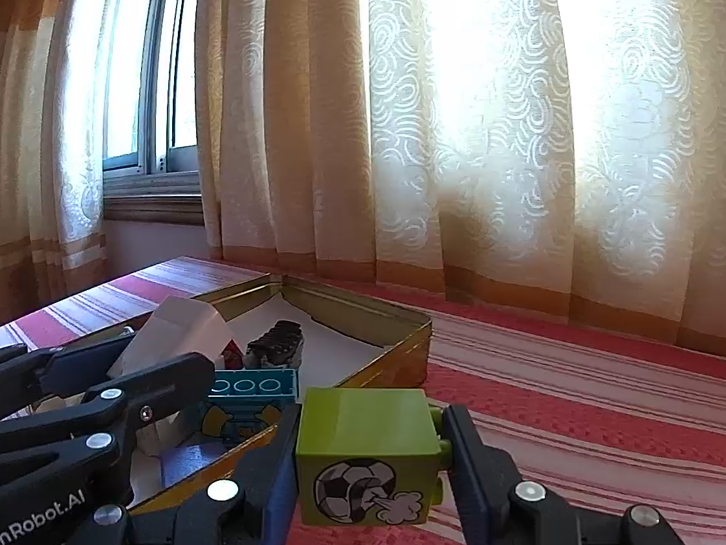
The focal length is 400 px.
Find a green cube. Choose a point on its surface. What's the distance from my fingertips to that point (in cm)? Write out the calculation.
Where the fingertips would meet: at (376, 421), depth ≈ 12.9 cm
Green cube: at (369, 452), depth ≈ 9.6 cm
Forward = object depth − fingertip depth = 9.6 − 12.9 = -3.3 cm
Right of the fingertips ≈ -0.2 cm
Down from the fingertips ≈ -0.1 cm
Total distance = √(forward² + right² + down²) = √((-3.3)² + (-0.2)² + (-0.1)²) = 3.3 cm
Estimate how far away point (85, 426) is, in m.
0.085
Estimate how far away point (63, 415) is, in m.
0.082
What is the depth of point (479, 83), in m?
0.402
